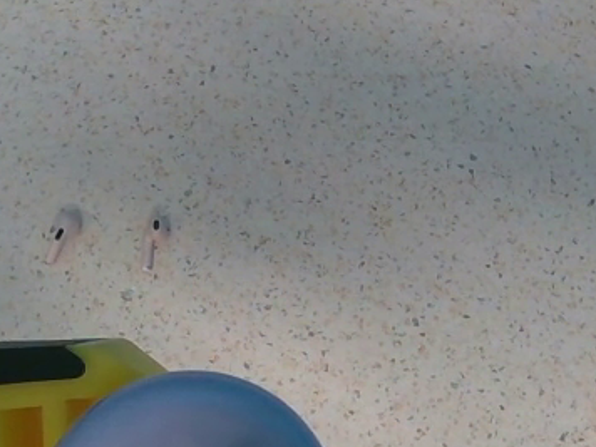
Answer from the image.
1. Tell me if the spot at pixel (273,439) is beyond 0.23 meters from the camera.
no
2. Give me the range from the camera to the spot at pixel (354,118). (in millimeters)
410 millimeters
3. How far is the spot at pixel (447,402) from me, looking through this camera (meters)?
0.356 meters
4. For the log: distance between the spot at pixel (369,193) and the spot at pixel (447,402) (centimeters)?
12.8 centimeters
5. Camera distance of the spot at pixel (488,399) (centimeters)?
35.6 centimeters
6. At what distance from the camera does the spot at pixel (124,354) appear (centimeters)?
11.7 centimeters
